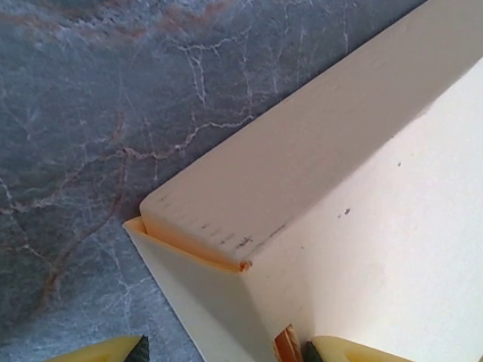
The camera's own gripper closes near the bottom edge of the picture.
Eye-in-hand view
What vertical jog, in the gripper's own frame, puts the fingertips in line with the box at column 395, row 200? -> The gripper should go 2.6 centimetres up.
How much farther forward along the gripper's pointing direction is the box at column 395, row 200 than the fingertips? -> 2.1 centimetres in the pointing direction.
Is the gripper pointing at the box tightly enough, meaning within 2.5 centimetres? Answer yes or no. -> No
